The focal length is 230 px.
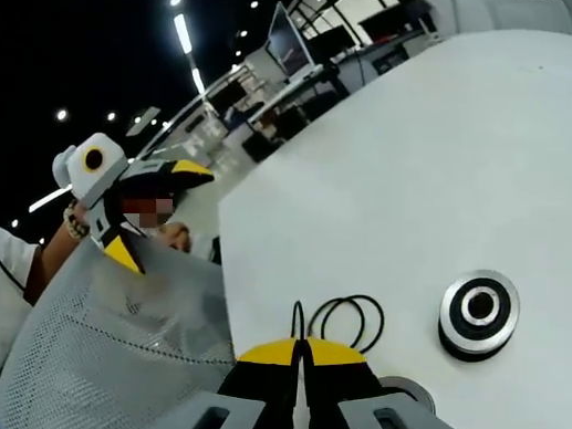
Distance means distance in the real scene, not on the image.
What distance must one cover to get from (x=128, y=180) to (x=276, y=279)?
194 mm

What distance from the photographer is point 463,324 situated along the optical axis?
0.073 metres

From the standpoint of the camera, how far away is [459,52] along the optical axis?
1.249 ft

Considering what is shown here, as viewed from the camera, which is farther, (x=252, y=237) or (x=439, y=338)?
(x=252, y=237)

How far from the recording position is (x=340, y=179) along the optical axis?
0.273 meters

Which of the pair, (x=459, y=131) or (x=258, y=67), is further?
(x=258, y=67)

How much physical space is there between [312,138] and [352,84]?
5.532 feet

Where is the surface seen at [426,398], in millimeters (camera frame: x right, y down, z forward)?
(57, 76, 60)

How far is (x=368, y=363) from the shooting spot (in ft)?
0.345

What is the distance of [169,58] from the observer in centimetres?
275.5

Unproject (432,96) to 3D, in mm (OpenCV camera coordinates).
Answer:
(230, -193, 287)

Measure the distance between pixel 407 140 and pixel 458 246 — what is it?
0.168 meters

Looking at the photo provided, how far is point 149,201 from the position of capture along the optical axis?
0.815 feet

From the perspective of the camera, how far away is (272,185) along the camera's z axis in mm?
404

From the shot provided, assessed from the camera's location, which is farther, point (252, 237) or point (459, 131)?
point (252, 237)

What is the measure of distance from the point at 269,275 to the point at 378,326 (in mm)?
127

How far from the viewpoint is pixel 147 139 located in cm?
431.2
